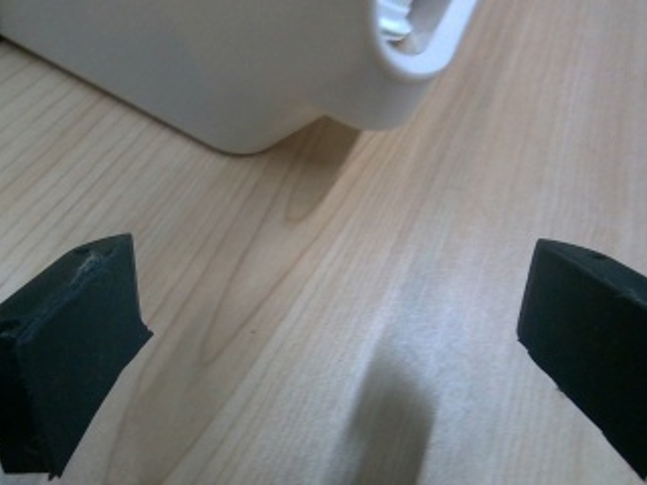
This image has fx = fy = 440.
Given the spot at (532, 366) and the spot at (609, 225), the farther one from the lens is the spot at (609, 225).
The range from the camera to the spot at (302, 344) is 4.7 inches.
The spot at (476, 197) sits 6.3 inches from the camera.
The distance from the camera to the spot at (75, 463) is 3.7 inches.
Comparing how far the spot at (476, 425) and the spot at (366, 172) are from the camera, the farther is the spot at (366, 172).
